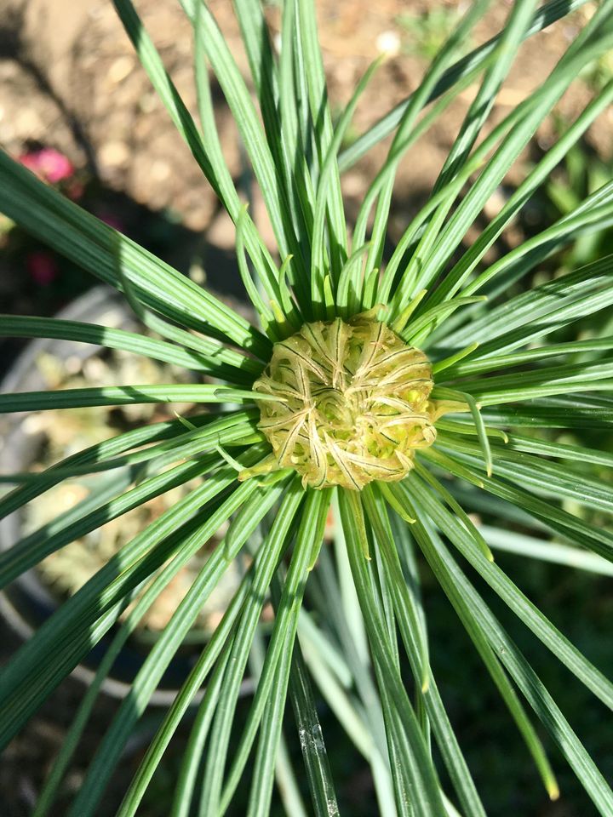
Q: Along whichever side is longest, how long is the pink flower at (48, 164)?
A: 3.3 centimetres or so.
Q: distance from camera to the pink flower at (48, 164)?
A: About 54.7 centimetres.
